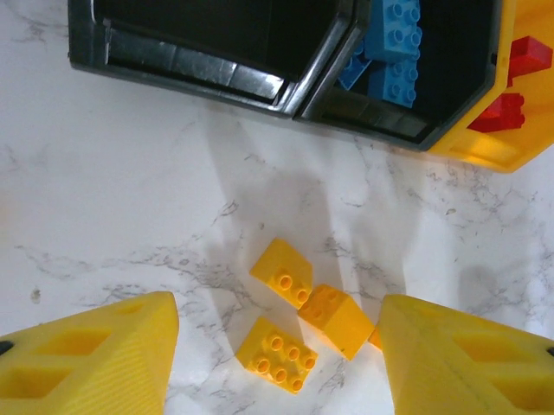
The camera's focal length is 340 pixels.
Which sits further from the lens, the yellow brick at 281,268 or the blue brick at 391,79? The blue brick.
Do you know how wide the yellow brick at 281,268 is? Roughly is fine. Approximately 4 centimetres.
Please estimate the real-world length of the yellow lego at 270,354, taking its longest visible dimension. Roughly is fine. Approximately 5 centimetres.
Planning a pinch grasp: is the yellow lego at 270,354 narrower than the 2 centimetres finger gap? No.
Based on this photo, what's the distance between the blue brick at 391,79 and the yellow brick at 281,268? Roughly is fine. Approximately 16 centimetres.
